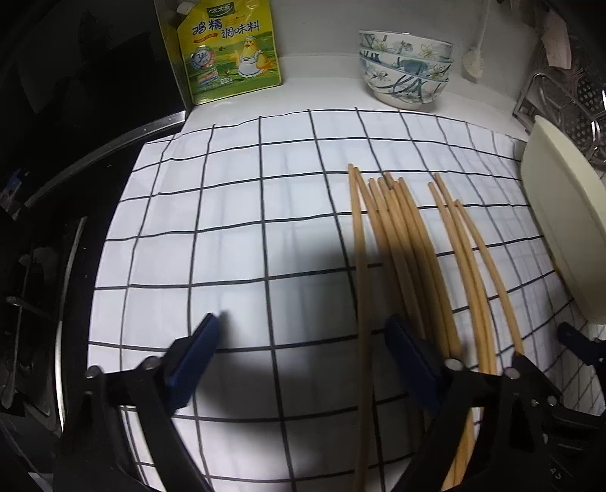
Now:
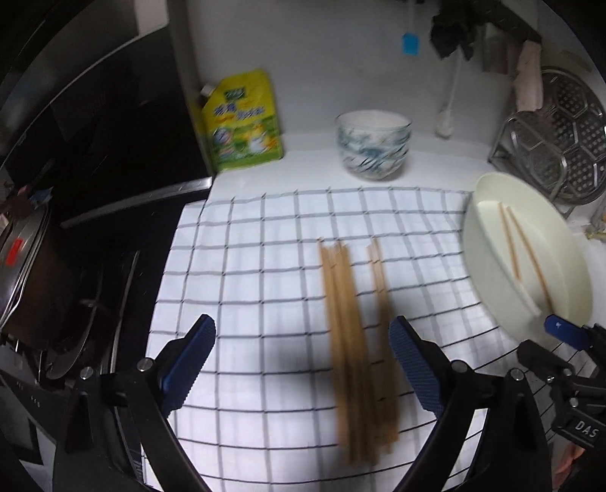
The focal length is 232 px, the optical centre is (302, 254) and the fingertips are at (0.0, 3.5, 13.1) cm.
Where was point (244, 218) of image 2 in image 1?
[230, 147]
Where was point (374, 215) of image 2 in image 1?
[424, 145]
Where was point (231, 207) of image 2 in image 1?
[212, 133]
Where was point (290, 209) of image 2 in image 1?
[304, 129]
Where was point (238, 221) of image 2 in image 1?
[222, 151]
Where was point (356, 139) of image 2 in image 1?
[390, 49]
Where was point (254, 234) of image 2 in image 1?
[248, 166]
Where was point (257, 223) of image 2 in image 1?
[252, 149]
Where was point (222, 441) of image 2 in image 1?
out of view
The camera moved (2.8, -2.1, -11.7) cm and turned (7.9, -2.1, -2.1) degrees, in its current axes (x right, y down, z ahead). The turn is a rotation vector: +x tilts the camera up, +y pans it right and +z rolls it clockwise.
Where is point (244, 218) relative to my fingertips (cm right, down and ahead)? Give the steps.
In image 1: (230, 147)
Lens distortion: too large to triangulate
Depth by eye: about 30.8 cm
Right of the camera: about -8.0 cm
Down from the camera: about -4.9 cm
From the fingertips = (right, down, depth) - fingertips = (-8.0, -4.9, 30.8) - (0.0, 3.5, 13.1) = (-8.0, -8.4, 17.7) cm
Between the fingers? no
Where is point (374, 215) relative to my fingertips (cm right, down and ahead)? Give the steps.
In image 1: (424, 145)
Lens distortion: too large to triangulate
Depth by eye: about 30.8 cm
Right of the camera: about 10.0 cm
Down from the camera: about -5.4 cm
From the fingertips = (right, down, depth) - fingertips = (10.0, -5.4, 30.8) - (0.0, 3.5, 13.1) = (10.0, -8.9, 17.7) cm
Between the fingers? no
